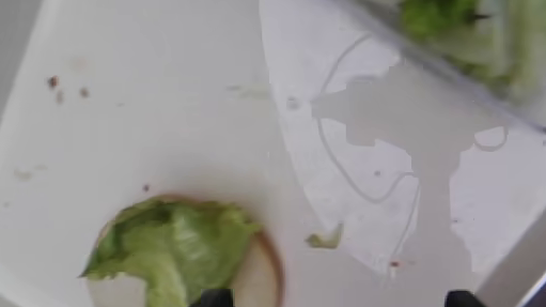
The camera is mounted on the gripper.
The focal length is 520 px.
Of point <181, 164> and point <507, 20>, point <507, 20> is higher.
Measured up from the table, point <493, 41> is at 2 centimeters.
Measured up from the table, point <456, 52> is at 2 centimeters.
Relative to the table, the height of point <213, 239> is 3 centimeters.
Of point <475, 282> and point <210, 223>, point <475, 282> is lower.
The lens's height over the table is 22 centimeters.
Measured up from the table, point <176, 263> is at 4 centimeters.
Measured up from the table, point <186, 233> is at 4 centimeters.
